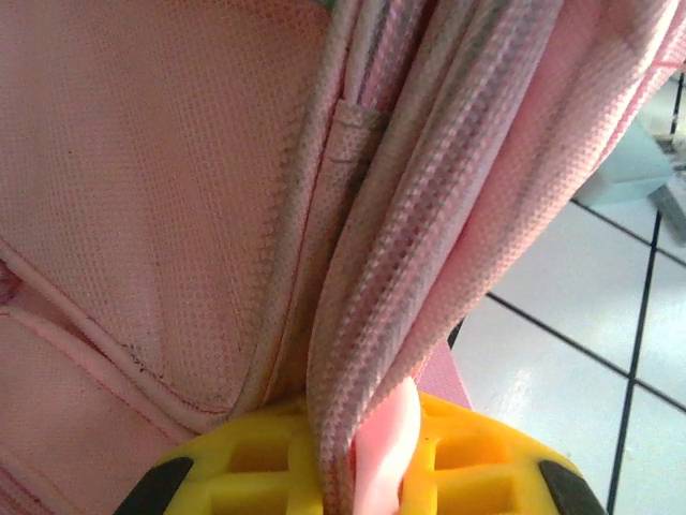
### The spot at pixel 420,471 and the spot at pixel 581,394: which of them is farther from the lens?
The spot at pixel 581,394

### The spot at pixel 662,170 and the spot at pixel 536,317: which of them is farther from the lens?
The spot at pixel 662,170

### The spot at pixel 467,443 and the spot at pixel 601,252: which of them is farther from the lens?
The spot at pixel 601,252

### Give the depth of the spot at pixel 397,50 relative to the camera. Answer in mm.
62 mm

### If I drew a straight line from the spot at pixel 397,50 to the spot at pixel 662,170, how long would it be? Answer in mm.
311 mm

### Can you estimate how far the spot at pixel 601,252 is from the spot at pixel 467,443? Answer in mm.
249 mm

